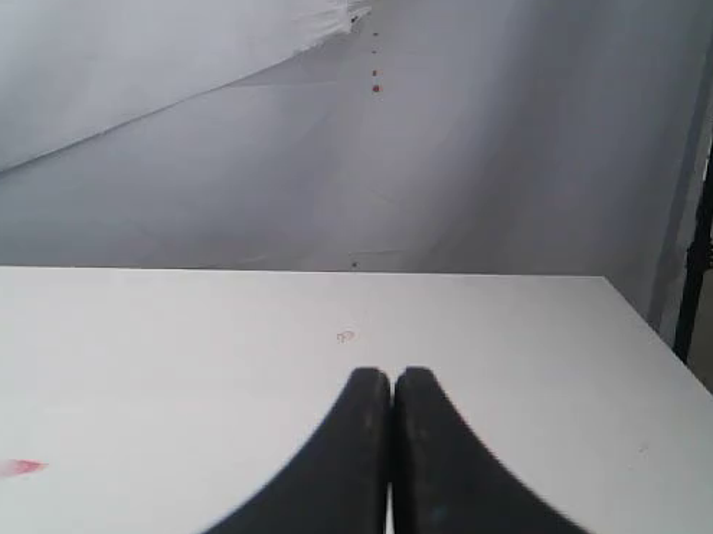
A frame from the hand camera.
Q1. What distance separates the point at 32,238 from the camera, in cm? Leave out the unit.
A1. 93.7

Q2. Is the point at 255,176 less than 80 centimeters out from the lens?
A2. nope

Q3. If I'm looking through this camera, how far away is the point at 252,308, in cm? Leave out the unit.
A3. 63.9

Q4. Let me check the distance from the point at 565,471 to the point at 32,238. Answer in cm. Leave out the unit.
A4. 75.2

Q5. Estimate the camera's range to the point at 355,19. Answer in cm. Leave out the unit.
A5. 89.1

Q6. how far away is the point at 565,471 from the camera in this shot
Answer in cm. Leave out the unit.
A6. 45.0

